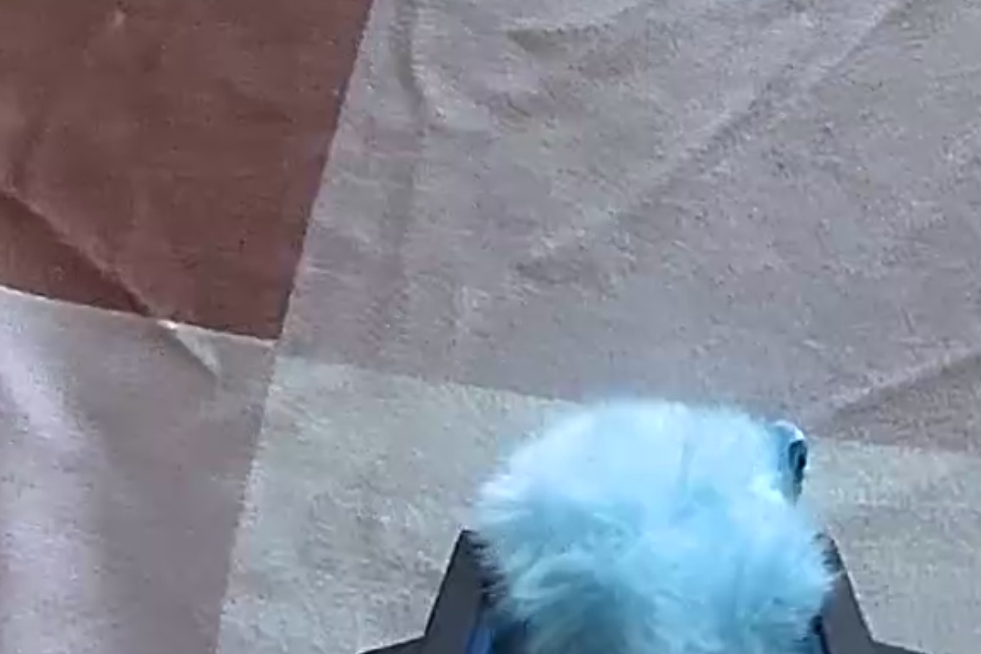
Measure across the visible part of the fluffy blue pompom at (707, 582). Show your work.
Actual size: about 3.3 cm
Edge pixels: (504, 620), (825, 561)
Size in the image = sqrt((825 - 504)^2 + (620 - 561)^2) = 326 px
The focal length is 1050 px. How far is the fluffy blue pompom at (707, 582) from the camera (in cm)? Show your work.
Depth = focal length * actual size / size in the image = 1050 * 3.3 / 326 = 10.6 cm
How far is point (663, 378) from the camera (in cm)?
13.0
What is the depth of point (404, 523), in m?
0.12
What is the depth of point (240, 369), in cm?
13.2
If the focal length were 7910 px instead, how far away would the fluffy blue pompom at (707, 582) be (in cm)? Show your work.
Depth = focal length * actual size / size in the image = 7910 * 3.3 / 326 = 80.1 cm
